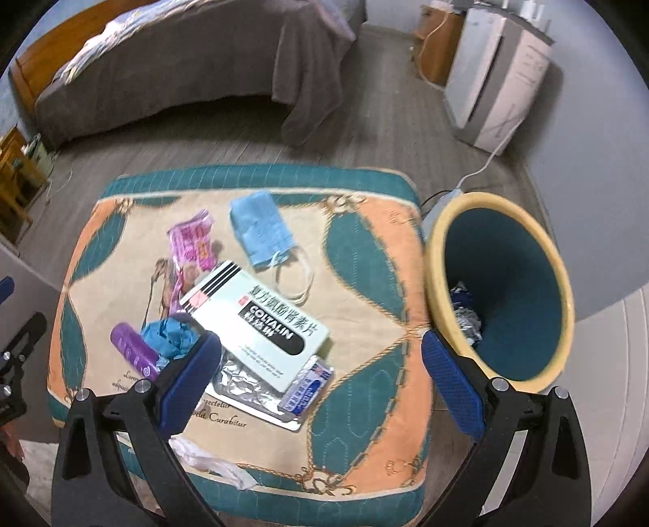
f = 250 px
Depth reading at the yellow-rimmed teal bin at (503,284)? Report lengths in meters. No need to be exact. Number only.

0.35

Depth reading at point (505,132)? Report lengths in meters. No need to be exact. Number only.

0.65

Depth reading at the crumpled blue paper at (170,337)? Report lengths in meters. No need to be exact. Number only.

0.19

Depth reading at the white tissue at (211,460)? Report lengths in meters. No need to be exact. Number only.

0.16

Depth reading at the pink wrapper at (191,247)? Report lengths in meters. No need to be exact. Number only.

0.24

Depth reading at the patterned cushion at (365,260)? Report lengths in meters. No need to be exact. Number only.

0.26

Which is closer to where the photo was taken from, the blue face mask at (260,229) or the foil blister sheet at (248,389)?

foil blister sheet

depth of the purple tube at (132,351)
Report lengths in meters. No need to be exact. Number only.

0.18

